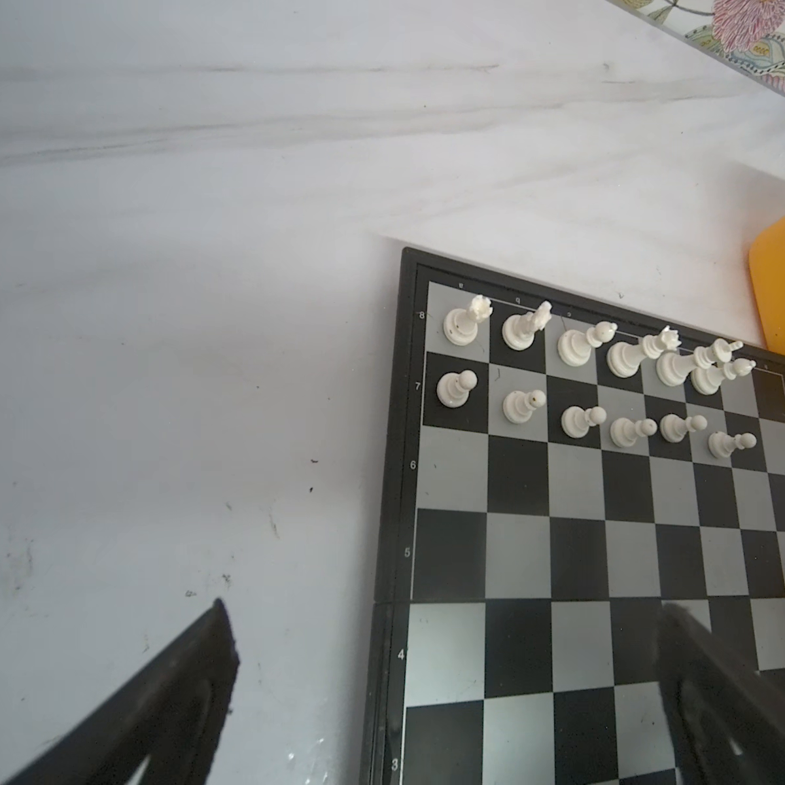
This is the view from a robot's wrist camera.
Centering the tool tip on the board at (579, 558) calls for a sideways translation of 2.8 in to the right.
In the pointing direction, the distance still to close between the jaws and the board is 4.0 in.
